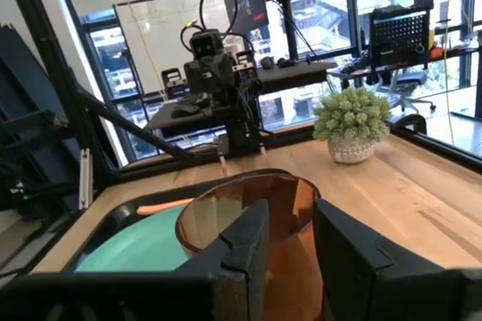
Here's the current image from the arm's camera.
Operator: How wide does the spiky green potted plant measure (centimeters)?
Robot: 13.3 cm
Operator: How far is the spiky green potted plant from me, looking through this camera (centimeters)?
Robot: 54.0 cm
